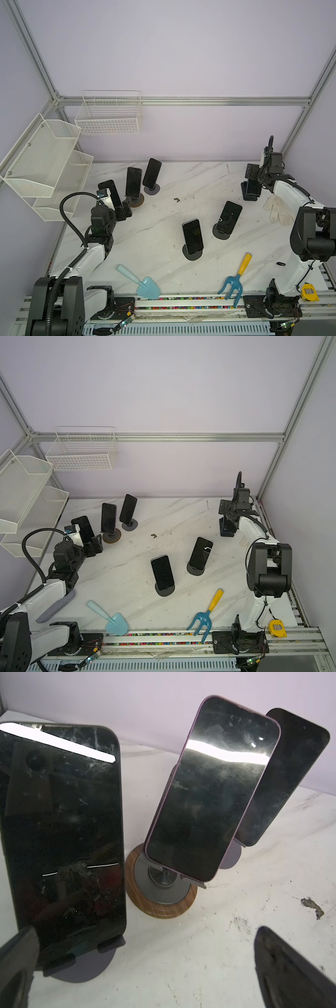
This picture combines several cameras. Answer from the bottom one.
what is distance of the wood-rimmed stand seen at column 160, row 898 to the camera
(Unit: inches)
It's roughly 9.6 in from the lens.
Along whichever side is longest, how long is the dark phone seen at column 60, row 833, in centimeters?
It's 14.7 cm long.
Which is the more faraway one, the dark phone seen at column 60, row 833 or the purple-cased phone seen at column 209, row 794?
The purple-cased phone is more distant.
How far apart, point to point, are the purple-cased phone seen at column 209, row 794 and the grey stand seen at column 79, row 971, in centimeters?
Around 18.8 cm, point to point.
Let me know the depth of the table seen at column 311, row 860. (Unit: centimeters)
The depth is 35.3 cm.
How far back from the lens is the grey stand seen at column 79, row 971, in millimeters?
194 mm or so.
